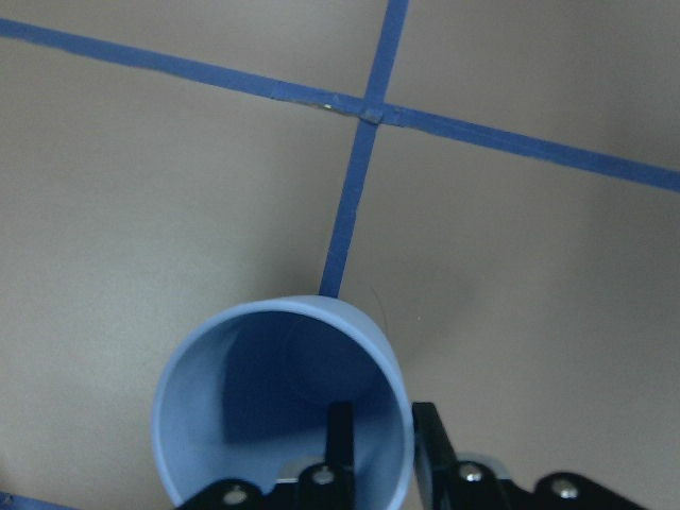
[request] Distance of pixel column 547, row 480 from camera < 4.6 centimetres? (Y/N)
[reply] N
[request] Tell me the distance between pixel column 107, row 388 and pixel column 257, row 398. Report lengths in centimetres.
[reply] about 9.9 centimetres
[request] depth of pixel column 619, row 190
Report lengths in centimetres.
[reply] about 24.5 centimetres
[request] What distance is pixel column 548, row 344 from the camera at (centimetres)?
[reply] about 24.8 centimetres
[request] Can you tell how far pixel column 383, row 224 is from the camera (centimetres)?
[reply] about 24.7 centimetres
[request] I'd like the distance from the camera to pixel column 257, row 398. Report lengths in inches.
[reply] about 8.0 inches
